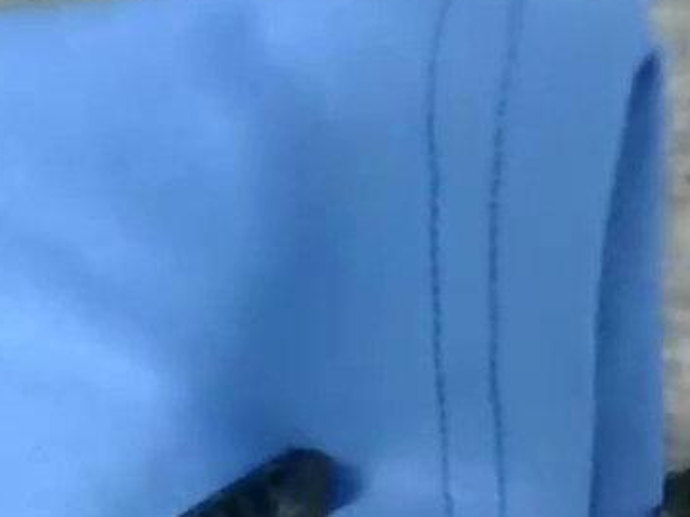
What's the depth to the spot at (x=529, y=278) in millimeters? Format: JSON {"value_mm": 92}
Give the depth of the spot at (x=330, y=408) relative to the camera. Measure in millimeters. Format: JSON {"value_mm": 107}
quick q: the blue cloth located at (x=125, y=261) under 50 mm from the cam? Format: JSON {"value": false}
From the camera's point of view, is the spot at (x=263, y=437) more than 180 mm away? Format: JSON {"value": false}
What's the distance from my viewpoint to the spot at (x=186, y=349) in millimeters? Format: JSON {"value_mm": 104}
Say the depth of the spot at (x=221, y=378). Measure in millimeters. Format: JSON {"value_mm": 106}
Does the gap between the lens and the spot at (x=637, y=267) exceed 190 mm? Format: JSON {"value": false}
